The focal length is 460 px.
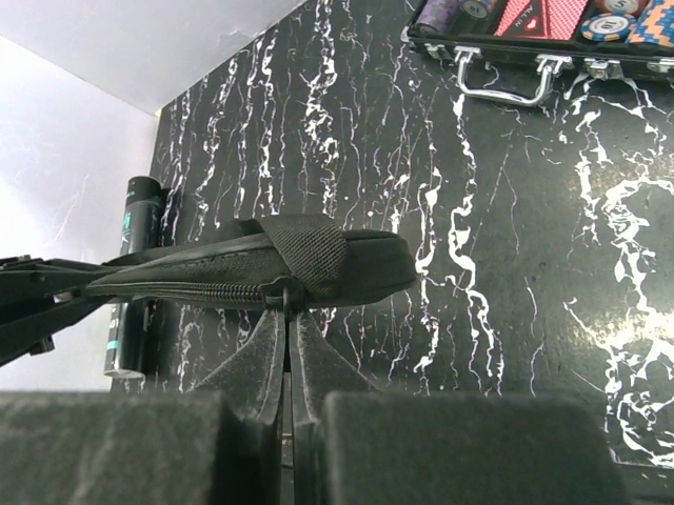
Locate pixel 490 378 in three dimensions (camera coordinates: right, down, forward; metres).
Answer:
(0.134, 0.111, 0.414)

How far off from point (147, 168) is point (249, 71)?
13.87 inches

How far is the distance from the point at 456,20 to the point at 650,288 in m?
0.344

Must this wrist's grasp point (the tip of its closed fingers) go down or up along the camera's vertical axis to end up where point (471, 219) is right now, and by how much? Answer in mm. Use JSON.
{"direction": "up", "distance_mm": 55}

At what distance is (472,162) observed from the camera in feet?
1.604

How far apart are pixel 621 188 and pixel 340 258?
0.338 meters

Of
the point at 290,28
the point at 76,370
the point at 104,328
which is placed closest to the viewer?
the point at 290,28

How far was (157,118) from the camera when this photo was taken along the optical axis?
1071mm

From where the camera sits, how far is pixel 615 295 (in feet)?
1.230

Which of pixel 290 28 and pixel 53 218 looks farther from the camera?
pixel 53 218

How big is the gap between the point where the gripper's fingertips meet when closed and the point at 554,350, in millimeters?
314

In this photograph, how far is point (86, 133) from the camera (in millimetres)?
955

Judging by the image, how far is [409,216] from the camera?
0.520m

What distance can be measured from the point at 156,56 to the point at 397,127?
0.621m

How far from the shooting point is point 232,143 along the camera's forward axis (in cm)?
80.6

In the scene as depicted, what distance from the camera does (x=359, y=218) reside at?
56.4 cm

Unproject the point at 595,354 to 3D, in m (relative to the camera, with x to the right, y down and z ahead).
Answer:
(0.200, 0.079, 0.371)

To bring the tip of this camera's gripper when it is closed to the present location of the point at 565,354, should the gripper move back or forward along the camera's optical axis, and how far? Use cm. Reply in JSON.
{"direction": "forward", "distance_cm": 23.6}

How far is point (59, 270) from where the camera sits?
31.5 centimetres

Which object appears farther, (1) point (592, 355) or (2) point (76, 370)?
(2) point (76, 370)

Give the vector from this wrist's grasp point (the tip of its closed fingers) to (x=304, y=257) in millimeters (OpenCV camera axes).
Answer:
(5, -20, 1)

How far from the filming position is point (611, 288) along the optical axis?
37.7cm

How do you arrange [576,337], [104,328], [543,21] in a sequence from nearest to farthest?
[576,337]
[543,21]
[104,328]

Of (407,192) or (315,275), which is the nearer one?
(315,275)

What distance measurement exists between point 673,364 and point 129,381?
78.5 cm

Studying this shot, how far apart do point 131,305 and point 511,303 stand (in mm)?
629

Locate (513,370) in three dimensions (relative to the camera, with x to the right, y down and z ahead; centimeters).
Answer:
(15.0, 10.2, 40.4)
